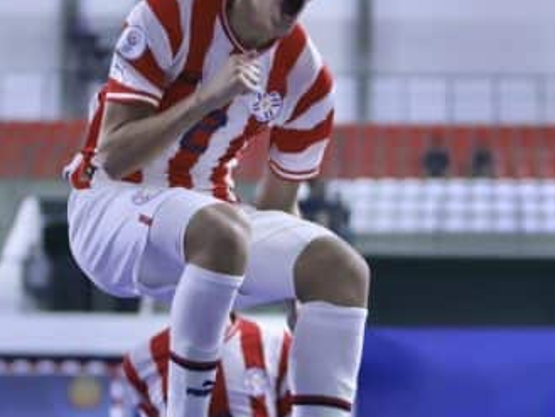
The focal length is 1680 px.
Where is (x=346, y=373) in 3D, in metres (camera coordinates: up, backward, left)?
(-0.46, -4.70, -0.19)

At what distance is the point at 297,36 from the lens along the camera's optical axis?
4.89 meters

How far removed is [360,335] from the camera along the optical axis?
183 inches

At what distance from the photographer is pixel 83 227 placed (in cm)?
475

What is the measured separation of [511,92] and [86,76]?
28.9 feet

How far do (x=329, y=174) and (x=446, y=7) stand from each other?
7.01 metres

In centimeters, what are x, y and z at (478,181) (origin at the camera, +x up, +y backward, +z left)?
(48, -2990, -355)

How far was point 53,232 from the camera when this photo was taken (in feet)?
98.5

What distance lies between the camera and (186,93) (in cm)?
470

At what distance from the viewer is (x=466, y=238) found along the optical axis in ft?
93.7

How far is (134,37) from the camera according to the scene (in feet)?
15.1

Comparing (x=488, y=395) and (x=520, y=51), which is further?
(x=520, y=51)

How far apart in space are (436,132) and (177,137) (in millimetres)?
28199

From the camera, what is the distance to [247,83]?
4.31m

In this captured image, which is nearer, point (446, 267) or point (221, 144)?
point (221, 144)

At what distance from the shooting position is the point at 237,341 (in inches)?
243

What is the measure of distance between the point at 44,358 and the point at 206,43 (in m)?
22.1

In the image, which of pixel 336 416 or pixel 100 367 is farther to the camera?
pixel 100 367

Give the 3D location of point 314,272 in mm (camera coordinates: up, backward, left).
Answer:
(-174, -4564, -101)

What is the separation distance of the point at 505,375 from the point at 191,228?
2195cm

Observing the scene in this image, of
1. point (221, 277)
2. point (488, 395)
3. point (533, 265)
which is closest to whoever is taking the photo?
point (221, 277)

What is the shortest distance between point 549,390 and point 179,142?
21837mm

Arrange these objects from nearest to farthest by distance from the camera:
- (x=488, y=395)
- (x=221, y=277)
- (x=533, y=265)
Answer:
(x=221, y=277)
(x=488, y=395)
(x=533, y=265)
